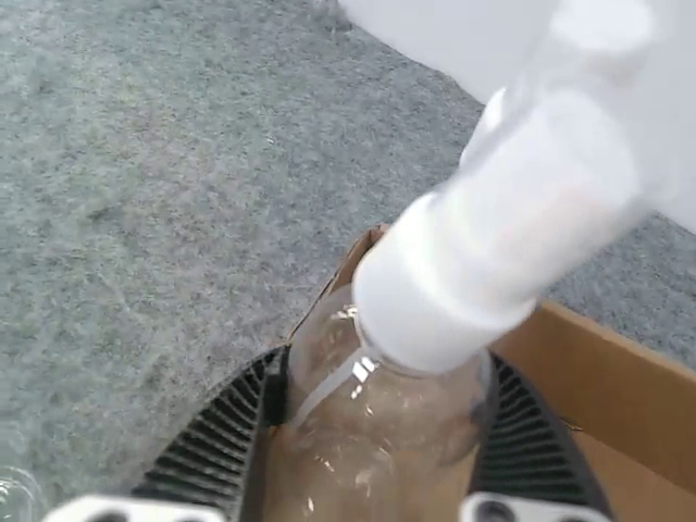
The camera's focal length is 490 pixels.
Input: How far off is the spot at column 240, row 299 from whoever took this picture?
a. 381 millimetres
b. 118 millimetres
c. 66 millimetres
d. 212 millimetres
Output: d. 212 millimetres
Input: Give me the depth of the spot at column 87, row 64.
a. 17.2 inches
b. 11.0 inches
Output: b. 11.0 inches
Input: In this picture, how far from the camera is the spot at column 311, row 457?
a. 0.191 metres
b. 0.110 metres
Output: b. 0.110 metres
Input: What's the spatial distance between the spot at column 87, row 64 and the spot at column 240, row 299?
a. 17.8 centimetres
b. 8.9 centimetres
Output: a. 17.8 centimetres
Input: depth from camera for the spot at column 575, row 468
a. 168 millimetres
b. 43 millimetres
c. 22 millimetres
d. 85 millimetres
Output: d. 85 millimetres
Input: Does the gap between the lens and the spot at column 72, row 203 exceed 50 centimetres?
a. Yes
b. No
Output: b. No
